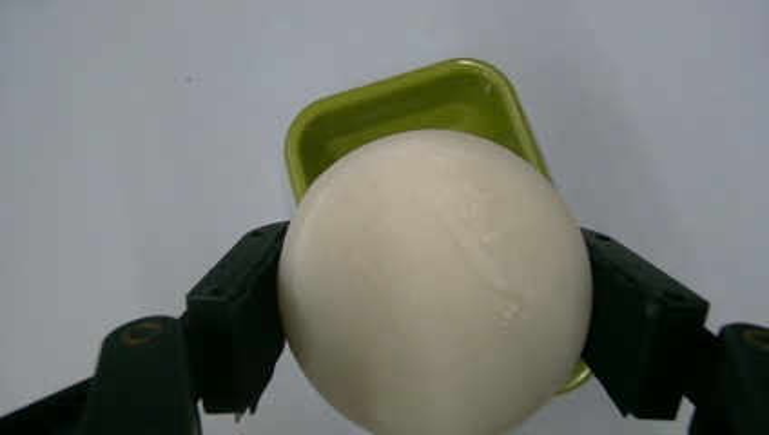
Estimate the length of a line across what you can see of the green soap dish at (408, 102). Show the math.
True size ≈ 8.9 cm
Opposite edges: (287, 137), (524, 116)
Size in pixels = √((524 − 287)² + (137 − 116)²) = 238 px
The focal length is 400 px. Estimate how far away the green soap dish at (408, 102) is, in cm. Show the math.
Distance from the camera = focal length × true size / size in pixels = 400 × 8.9 / 238 = 15.0 cm
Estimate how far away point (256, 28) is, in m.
0.20
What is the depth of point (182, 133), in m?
0.19
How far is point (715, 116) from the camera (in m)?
0.18
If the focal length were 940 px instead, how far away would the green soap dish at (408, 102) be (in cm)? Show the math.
Distance from the camera = focal length × true size / size in pixels = 940 × 8.9 / 238 = 35.2 cm
